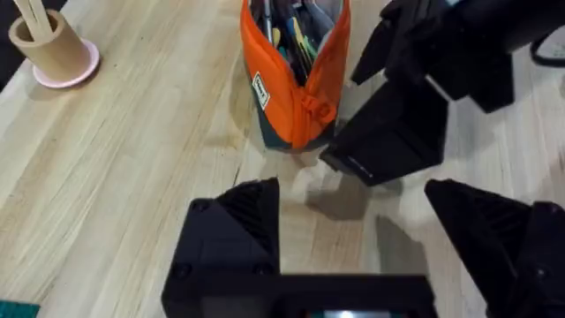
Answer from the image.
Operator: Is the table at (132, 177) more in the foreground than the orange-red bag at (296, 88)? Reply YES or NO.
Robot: NO.
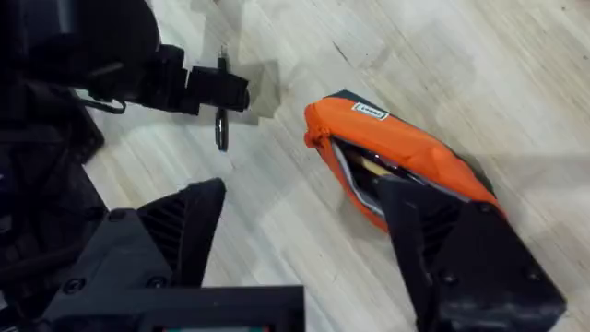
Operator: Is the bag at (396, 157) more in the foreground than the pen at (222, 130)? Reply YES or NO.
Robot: YES.
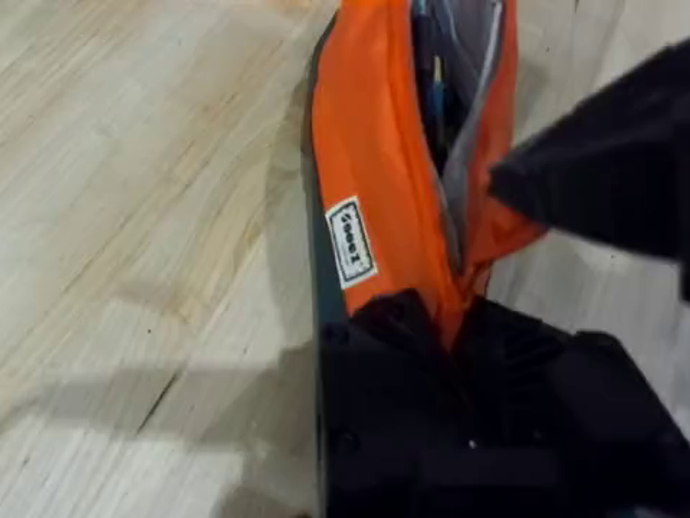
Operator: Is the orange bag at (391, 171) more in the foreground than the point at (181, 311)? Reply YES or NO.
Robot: YES.
